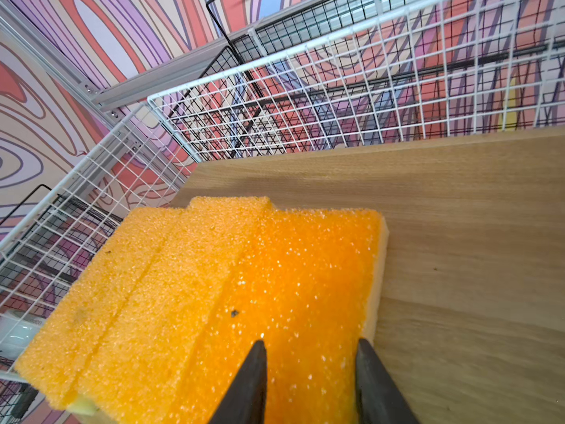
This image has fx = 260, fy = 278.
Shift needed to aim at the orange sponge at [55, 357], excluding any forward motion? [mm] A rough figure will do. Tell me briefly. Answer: Jog 142 millimetres to the left and 54 millimetres down.
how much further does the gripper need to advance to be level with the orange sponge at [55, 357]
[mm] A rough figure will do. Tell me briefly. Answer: I'd say 38 millimetres.
